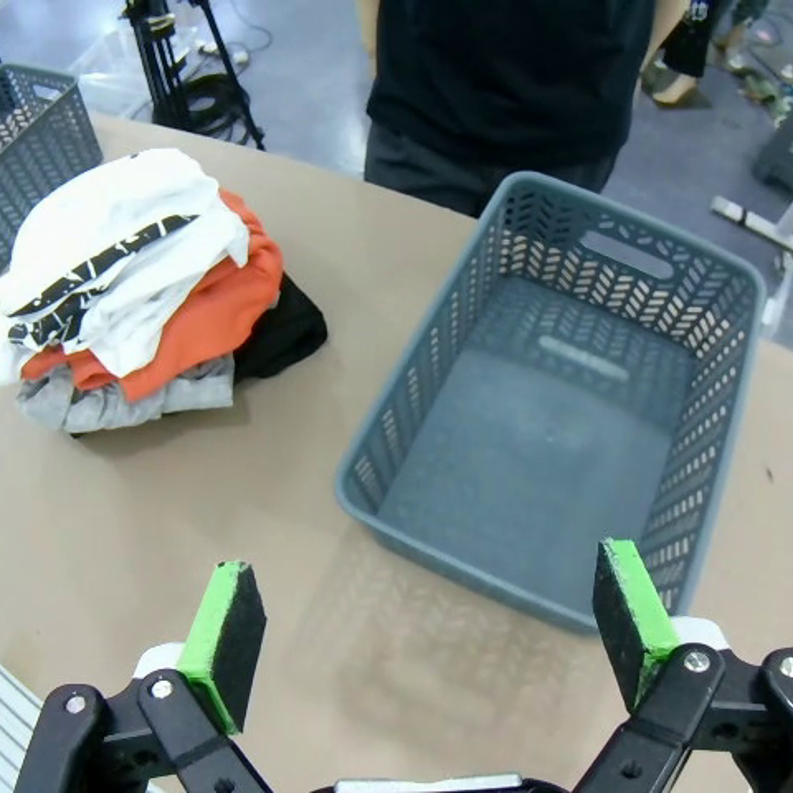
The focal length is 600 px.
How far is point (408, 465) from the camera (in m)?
0.477
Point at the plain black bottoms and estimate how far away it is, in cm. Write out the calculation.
Pixel: (281, 322)
Edges: (260, 379), (310, 297)
Apparent size = √((310 − 260)² + (379 − 297)²) = 96 px
Real size ≈ 8.2 cm
Depth = focal length × real size / apparent size = 600 × 8.2 / 96 = 51.2 cm
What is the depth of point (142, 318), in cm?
37.2
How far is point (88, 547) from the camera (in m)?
0.437
